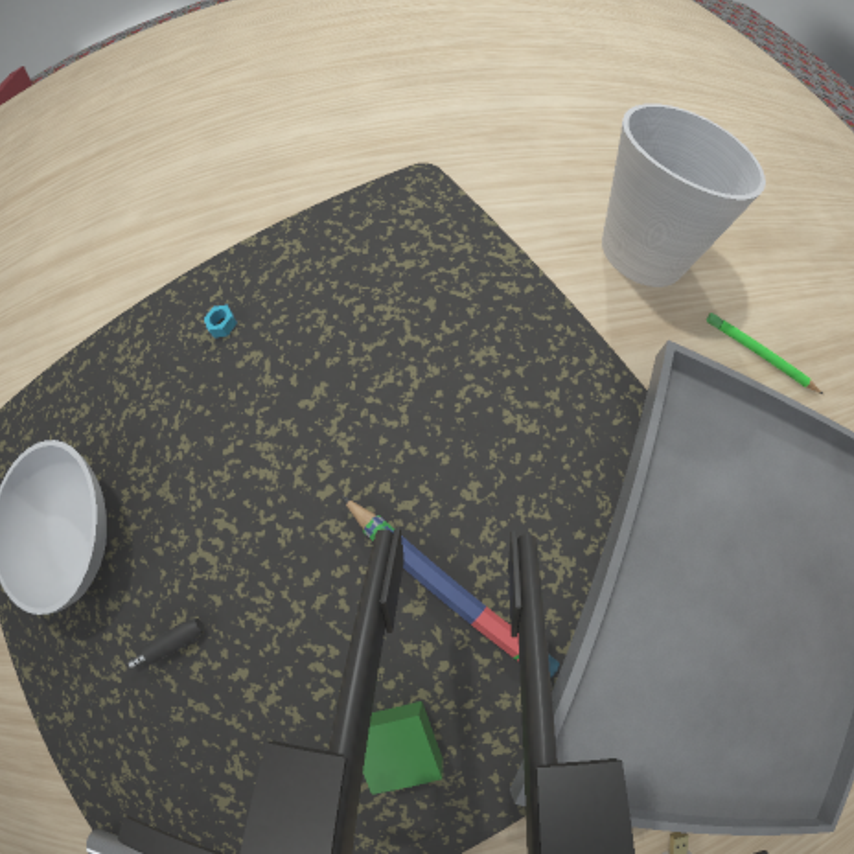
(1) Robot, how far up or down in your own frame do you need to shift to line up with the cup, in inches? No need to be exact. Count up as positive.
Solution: 3
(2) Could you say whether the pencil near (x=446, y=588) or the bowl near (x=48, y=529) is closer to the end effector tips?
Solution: pencil
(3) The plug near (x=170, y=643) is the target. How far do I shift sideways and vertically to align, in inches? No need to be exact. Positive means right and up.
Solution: (-5, -3)
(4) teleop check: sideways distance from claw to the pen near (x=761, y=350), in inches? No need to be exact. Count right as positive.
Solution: 7
